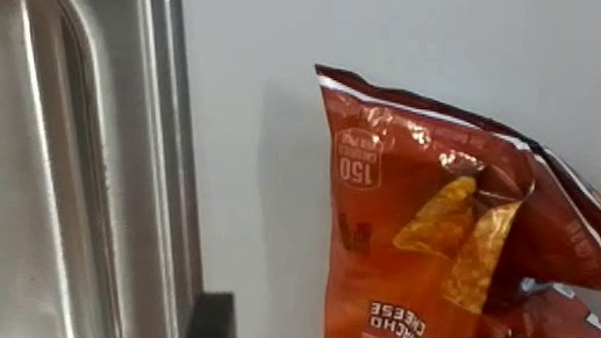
**Compute the depth of the packet located at (414, 281) in camera coordinates. Report lengths in mm. Digits only.**
291

**Estimate the real-world distance between the sink located at (144, 107) and the packet located at (414, 281). Report lengths in mm. Digits only.**
112

**how far away is pixel (295, 236) from the camera in this shot
Report lengths in mm. Digits only.**
347

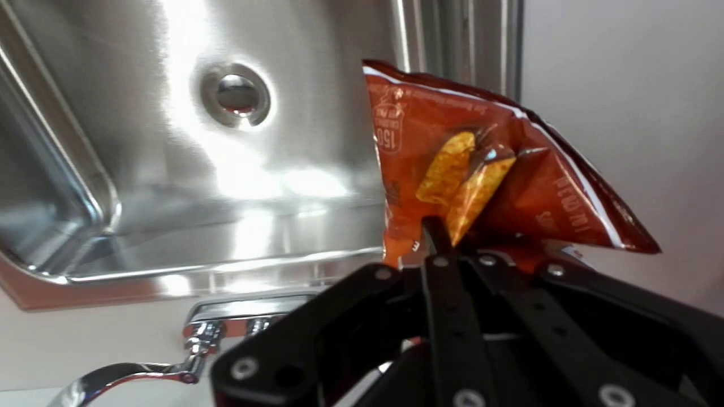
**Compute the depth of the packet located at (410, 135) in camera coordinates. Report lengths in mm. Digits only.**
158

**Estimate the real-world distance between the packet located at (410, 135) and pixel (214, 143). Report lengths in mm. Digits only.**
321

**how far away is pixel (214, 143) from the camera in this shot
Report lengths in mm. Digits only.**
426

